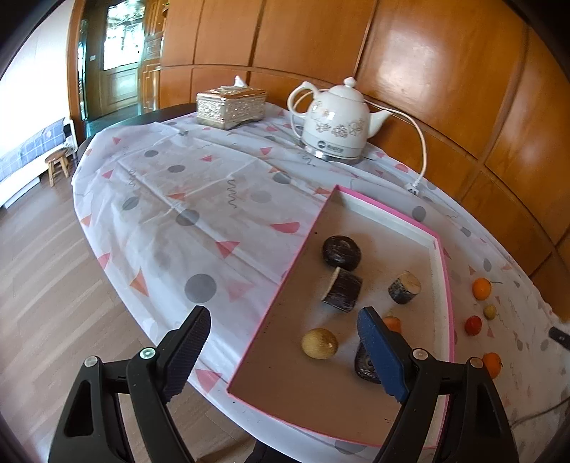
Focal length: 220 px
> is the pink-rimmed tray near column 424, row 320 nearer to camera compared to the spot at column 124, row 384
No
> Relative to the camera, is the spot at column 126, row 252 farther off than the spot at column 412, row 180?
No
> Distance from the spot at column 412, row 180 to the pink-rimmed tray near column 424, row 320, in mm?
404 mm
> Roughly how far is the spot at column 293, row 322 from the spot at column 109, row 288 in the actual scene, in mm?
853 mm
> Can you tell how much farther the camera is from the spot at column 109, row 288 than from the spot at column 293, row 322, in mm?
471 mm
